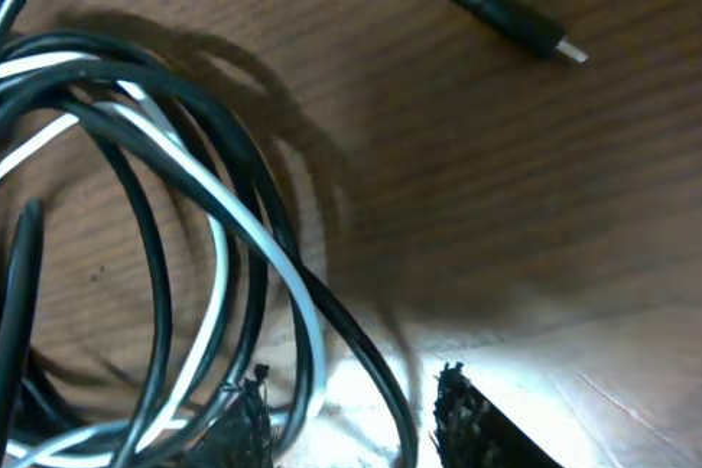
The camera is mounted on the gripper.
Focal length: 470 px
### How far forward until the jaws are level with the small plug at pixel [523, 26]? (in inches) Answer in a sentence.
The axial distance from the jaws to the small plug at pixel [523, 26] is 1.8 in.

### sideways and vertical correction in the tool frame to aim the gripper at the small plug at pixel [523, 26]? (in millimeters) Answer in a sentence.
To center the small plug at pixel [523, 26] on the tool axis, the gripper moves 42 mm right and 75 mm up.

